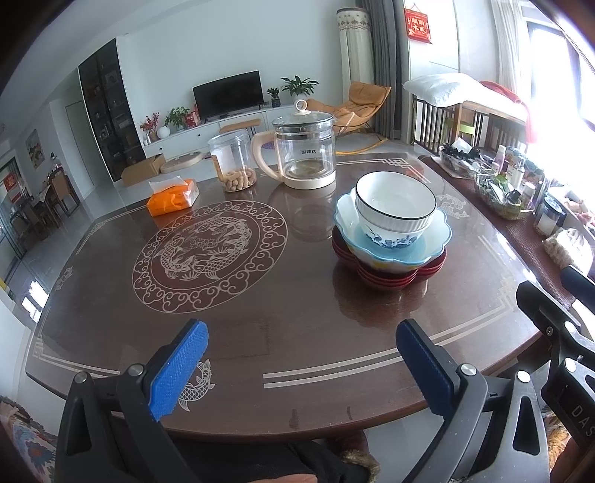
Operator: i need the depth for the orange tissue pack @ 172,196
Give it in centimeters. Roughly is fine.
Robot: 55 centimeters
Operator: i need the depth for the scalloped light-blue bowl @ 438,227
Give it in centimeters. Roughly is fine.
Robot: 29 centimeters
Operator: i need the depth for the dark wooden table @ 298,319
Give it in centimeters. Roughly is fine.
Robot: 31 centimeters
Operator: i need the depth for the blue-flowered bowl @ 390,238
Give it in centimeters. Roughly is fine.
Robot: 28 centimeters
